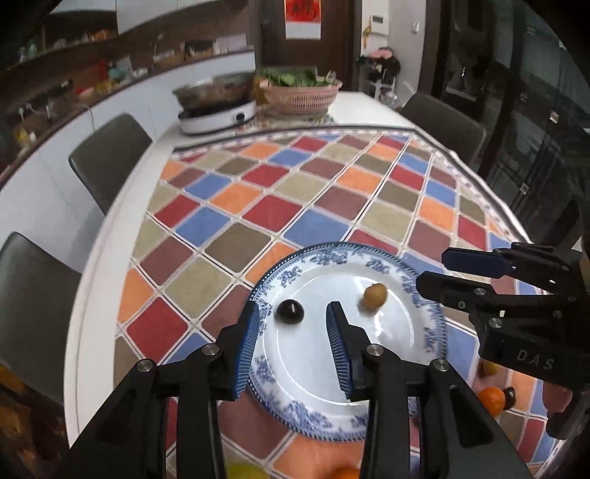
deeper object, the surface at (405, 313) vs the surface at (354, 344) = The surface at (405, 313)
camera depth of the surface at (177, 351) = 203 mm
Euclidean distance the surface at (405, 313) to the surface at (177, 351) = 250 mm
sensor-to-surface at (228, 430) distance = 155 mm
closer to camera (the surface at (353, 85) vs the surface at (394, 174)) = The surface at (394, 174)
3D distance between the surface at (354, 344) and the surface at (228, 430) = 170 mm
the surface at (347, 63) z-depth = 1564 mm
